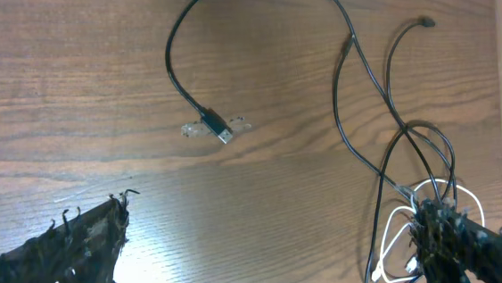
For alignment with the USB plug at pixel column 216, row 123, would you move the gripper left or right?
left

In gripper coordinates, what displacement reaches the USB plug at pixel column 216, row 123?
left by 2.2 in, down by 2.6 in, forward by 9.1 in

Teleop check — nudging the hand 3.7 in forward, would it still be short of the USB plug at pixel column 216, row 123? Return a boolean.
true

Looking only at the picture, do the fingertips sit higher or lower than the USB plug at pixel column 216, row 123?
lower

